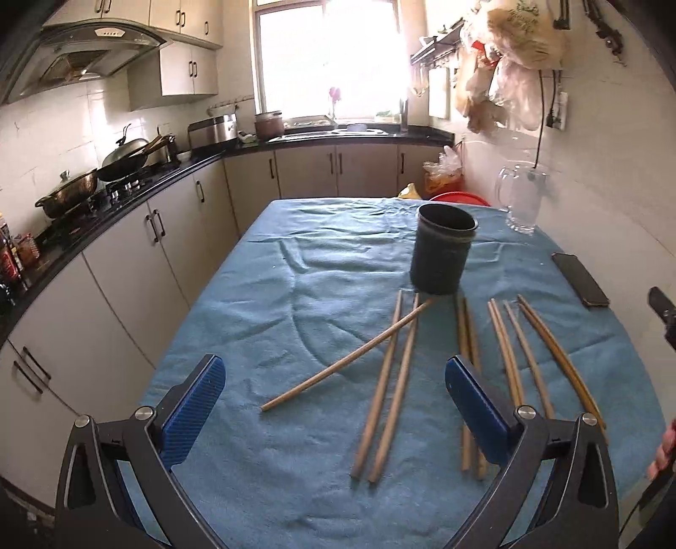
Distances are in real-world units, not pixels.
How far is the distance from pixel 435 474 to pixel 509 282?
0.317 meters

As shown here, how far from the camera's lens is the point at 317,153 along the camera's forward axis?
140.8 centimetres

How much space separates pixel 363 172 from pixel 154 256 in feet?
4.002

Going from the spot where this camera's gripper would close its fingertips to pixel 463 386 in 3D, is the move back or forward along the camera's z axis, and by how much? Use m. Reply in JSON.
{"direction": "back", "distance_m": 0.041}

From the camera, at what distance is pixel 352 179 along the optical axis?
4.912 ft

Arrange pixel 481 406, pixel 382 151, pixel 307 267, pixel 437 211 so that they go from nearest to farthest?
pixel 481 406 → pixel 437 211 → pixel 307 267 → pixel 382 151

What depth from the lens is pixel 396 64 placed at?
145.6 centimetres

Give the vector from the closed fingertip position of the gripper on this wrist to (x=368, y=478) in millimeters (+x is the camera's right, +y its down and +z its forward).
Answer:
(25, 120, 29)

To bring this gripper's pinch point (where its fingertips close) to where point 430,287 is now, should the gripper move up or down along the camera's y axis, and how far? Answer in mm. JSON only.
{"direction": "up", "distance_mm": 27}

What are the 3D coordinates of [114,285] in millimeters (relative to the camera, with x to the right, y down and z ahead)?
(-793, 14, 679)

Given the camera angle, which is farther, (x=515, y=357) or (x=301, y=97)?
(x=301, y=97)

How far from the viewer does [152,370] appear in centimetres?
86.0

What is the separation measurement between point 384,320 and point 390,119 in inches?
77.59

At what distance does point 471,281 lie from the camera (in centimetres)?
35.7

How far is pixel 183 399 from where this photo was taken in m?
0.074

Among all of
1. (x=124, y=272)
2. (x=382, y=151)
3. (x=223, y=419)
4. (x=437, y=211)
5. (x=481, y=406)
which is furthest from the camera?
(x=382, y=151)

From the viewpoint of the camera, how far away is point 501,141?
78.0 centimetres

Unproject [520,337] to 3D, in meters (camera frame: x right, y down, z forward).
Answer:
(0.229, 0.069, 0.258)

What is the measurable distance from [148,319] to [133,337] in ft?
0.393

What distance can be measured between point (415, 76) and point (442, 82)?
34.1 centimetres

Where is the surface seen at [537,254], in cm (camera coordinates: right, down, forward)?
(41.3, -5.5, 41.3)

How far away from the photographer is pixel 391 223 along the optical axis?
519mm

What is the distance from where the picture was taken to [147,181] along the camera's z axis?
39.17 inches

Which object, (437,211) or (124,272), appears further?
(124,272)

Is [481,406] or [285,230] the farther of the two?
[285,230]

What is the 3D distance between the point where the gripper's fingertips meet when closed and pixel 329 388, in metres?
0.124

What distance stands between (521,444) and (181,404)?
0.108 meters
